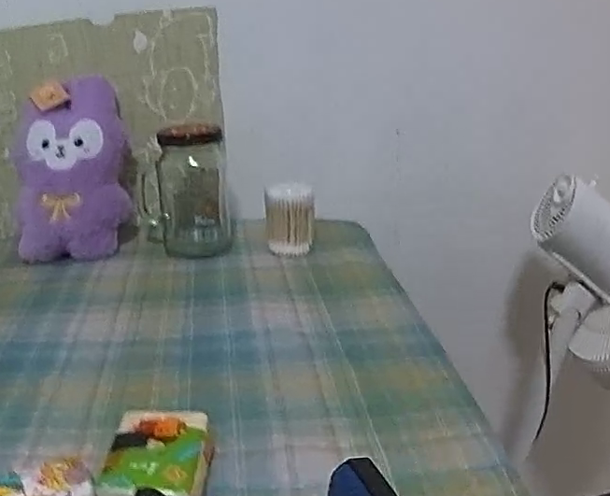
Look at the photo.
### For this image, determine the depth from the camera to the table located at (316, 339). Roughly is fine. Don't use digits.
Nineteen inches.

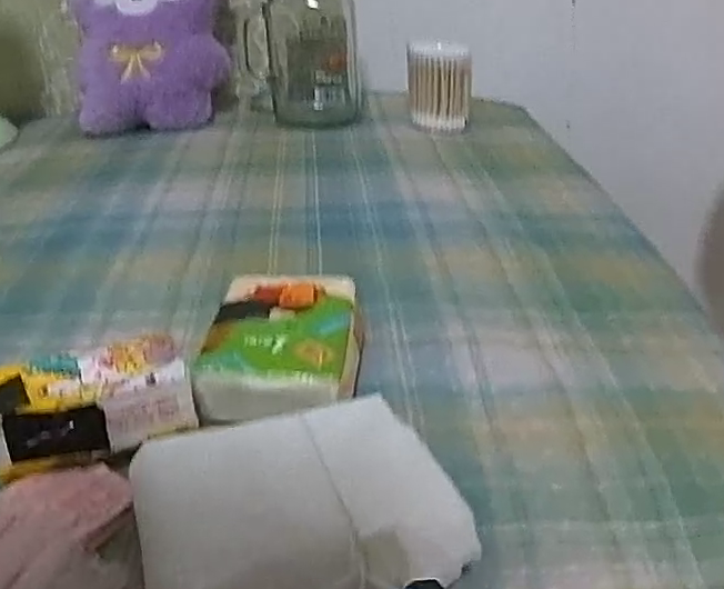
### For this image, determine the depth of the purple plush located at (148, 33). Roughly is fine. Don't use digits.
Twenty-one inches.

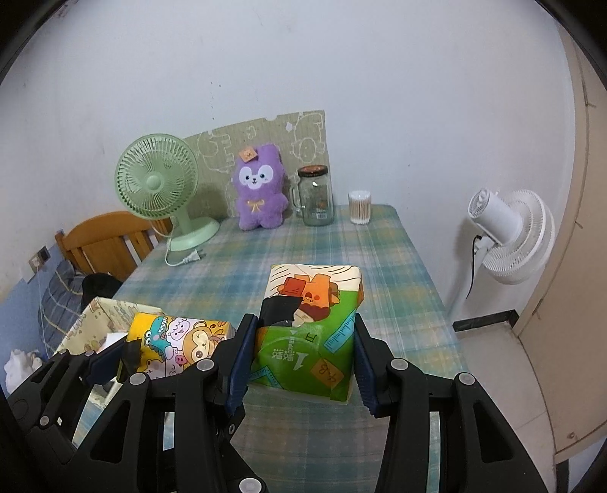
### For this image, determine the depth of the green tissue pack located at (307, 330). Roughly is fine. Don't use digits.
Four inches.

